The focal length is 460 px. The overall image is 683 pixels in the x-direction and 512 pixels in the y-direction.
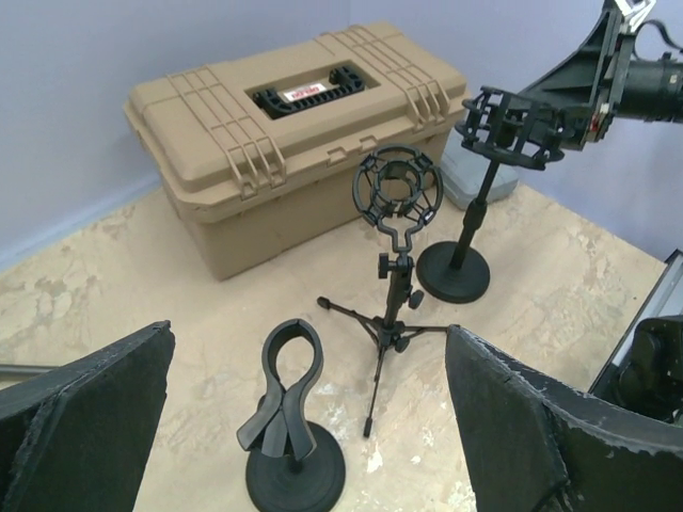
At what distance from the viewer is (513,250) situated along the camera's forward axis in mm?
735

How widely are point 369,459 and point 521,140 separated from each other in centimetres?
37.9

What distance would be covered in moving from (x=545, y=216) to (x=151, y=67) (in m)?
0.68

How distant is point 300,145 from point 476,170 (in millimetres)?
360

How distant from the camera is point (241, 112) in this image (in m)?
0.56

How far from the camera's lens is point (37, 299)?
0.63 metres

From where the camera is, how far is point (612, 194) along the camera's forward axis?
0.78 meters

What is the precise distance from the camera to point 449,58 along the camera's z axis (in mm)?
848

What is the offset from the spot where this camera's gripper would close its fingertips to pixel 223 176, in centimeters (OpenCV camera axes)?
(-12.3, -11.5, 36.7)

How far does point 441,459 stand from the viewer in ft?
1.72

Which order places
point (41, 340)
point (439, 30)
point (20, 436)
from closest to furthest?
point (20, 436)
point (41, 340)
point (439, 30)

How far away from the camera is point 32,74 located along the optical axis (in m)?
0.57

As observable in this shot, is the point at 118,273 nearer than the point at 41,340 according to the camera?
No

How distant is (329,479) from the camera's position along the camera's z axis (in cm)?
49.1

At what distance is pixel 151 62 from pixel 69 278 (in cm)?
34.2

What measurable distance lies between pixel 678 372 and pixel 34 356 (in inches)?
29.34

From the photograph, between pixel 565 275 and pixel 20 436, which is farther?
pixel 565 275

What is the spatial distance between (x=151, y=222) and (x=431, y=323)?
18.29 inches

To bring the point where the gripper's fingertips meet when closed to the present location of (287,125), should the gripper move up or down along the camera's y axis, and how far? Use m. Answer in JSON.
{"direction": "up", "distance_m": 0.182}

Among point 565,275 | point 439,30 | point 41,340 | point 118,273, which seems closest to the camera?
point 41,340

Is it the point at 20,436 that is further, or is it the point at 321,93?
the point at 321,93

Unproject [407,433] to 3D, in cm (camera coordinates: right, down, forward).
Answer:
(7.7, 21.0, 54.1)

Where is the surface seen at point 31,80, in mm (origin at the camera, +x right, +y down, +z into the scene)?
(-396, -224, 575)

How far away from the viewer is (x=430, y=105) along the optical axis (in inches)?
24.70

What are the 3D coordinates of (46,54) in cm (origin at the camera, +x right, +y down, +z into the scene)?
(-37.5, -25.5, 57.2)

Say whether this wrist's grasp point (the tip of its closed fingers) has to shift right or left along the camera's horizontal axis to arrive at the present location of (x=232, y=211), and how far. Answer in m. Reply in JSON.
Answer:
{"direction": "left", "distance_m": 0.117}

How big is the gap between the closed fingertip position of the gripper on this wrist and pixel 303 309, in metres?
0.50
